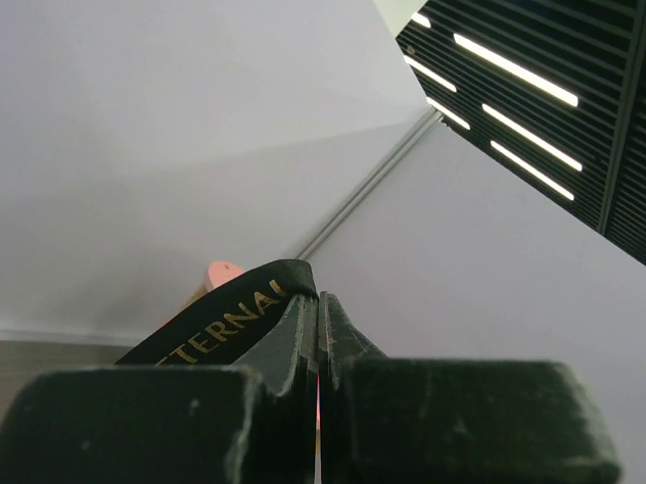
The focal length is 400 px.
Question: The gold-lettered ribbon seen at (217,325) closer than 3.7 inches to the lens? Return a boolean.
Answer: False

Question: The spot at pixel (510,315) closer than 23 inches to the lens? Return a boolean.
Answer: False

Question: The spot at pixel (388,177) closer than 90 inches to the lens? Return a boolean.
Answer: True

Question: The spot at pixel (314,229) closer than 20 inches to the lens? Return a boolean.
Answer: False

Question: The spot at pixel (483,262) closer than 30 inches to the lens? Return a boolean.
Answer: False

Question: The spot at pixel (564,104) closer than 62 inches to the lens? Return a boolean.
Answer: False

